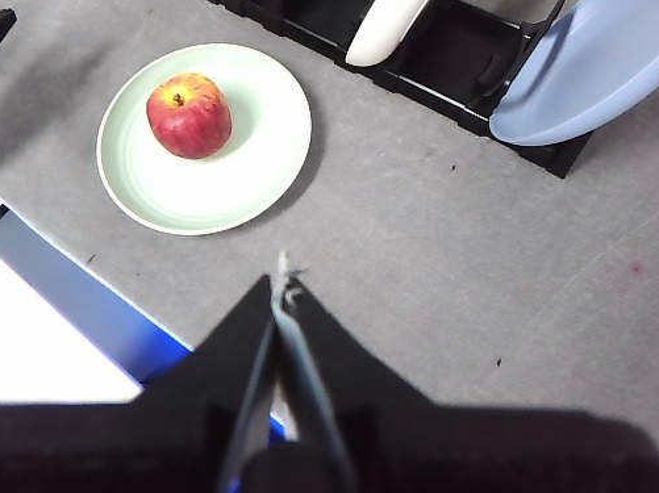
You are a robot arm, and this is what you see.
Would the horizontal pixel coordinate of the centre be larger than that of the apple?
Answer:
yes
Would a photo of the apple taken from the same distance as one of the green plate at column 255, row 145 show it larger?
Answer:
no
